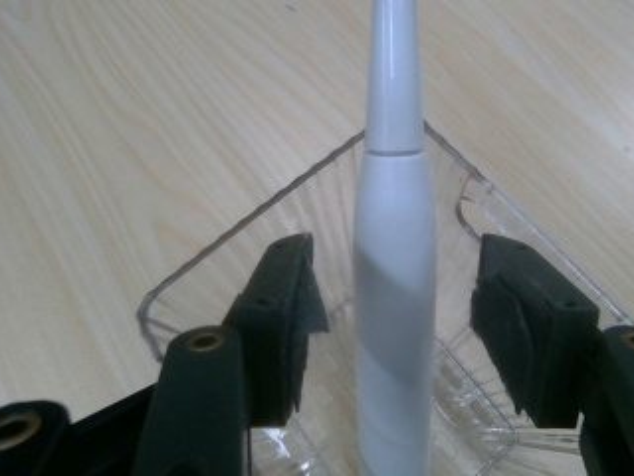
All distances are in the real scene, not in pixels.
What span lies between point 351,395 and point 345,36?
0.227m

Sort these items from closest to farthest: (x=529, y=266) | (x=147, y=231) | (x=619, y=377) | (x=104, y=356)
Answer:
(x=619, y=377), (x=529, y=266), (x=104, y=356), (x=147, y=231)

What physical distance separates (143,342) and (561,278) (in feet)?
0.649

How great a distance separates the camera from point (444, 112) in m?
0.258

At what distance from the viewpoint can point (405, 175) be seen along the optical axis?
10.3cm

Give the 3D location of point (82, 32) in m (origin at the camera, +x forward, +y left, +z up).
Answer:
(0.310, 0.160, 0.141)

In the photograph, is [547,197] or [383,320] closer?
[383,320]

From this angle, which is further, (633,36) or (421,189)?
(633,36)

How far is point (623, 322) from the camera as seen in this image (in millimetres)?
197

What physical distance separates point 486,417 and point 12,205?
10.86 inches

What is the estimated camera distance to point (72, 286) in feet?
0.771

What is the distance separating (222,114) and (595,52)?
24.5 cm

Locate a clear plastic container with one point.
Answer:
(236, 238)

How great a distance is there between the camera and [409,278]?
110 millimetres

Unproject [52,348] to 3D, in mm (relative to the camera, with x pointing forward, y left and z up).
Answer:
(223, 129, -54)

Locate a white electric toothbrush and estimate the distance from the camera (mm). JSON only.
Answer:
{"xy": [393, 268], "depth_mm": 109}

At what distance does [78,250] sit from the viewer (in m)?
0.243

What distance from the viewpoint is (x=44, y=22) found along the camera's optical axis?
1.040 ft

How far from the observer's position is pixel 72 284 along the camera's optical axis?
0.772ft
